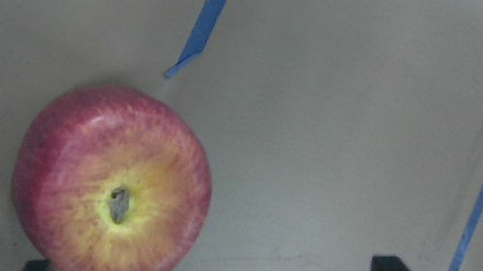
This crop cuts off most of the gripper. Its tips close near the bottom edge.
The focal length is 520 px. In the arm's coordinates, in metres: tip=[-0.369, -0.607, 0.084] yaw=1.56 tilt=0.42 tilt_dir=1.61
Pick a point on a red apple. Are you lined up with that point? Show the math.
Red apple: at (112, 176)
Where the gripper would land: (142, 211)
Error right in the image ≈ -0.012 m
Error up in the image ≈ 0.017 m
Image right, in the arm's axes = (cos(yaw), sin(yaw)) = (cos(1.56), sin(1.56)) = (0.011, 1.000)
Image up, in the arm's axes = (-sin(yaw), cos(yaw)) = (-1.000, 0.011)
Move = error right × image right + error up × image up = -0.012 × (0.011, 1.000) + 0.017 × (-1.000, 0.011) = (-0.017, -0.012) m
New position = tip + move = (-0.369, -0.607) + (-0.017, -0.012) = (-0.386, -0.619) m
Length of the move = √((-0.017)² + (-0.012)²) = 0.021 m
Lined up (within 0.02 m)? 0.021 ≥ 0.02, so no
